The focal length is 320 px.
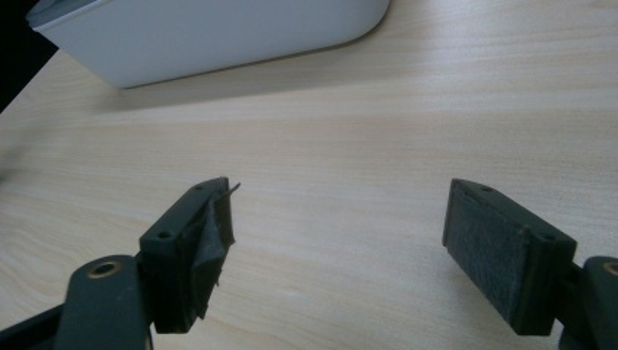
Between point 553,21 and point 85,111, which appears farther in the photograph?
point 85,111

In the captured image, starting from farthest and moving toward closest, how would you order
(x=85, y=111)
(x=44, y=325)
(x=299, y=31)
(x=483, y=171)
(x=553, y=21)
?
(x=85, y=111), (x=299, y=31), (x=553, y=21), (x=483, y=171), (x=44, y=325)

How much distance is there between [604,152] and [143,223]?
0.240 metres

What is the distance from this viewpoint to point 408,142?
156 millimetres

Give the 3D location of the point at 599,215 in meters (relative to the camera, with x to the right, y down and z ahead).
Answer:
(0.102, 0.014, 0.110)

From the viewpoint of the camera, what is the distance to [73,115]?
0.348m

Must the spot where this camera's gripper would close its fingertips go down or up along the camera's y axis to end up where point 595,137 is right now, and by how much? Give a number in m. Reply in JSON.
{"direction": "up", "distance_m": 0.021}

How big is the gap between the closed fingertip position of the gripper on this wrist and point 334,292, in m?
0.048

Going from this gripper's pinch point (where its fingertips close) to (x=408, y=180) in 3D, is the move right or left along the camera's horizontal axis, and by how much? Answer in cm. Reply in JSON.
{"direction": "right", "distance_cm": 3.7}

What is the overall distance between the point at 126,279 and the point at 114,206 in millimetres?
201

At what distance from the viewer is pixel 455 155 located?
0.143 meters

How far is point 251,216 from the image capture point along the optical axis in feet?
0.569

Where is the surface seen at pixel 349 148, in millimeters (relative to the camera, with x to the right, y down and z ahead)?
(22, -14, 170)

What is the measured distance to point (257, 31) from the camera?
21.5 cm

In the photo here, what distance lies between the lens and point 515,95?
0.477ft

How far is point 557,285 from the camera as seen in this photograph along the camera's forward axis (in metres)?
0.064

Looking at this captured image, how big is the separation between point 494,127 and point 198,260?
13.5 centimetres

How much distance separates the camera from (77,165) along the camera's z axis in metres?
0.286

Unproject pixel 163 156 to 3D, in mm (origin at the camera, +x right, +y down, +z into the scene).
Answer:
(-108, -13, 237)

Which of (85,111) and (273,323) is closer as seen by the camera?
(273,323)

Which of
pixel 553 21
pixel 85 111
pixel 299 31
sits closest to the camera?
pixel 553 21

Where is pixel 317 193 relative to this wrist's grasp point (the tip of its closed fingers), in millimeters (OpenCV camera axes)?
(-4, 3, 51)

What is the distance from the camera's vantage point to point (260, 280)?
151 millimetres

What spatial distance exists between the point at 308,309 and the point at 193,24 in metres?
0.202

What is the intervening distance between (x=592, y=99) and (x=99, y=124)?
0.370 metres

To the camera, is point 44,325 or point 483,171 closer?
point 44,325

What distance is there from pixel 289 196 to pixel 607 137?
5.38 inches
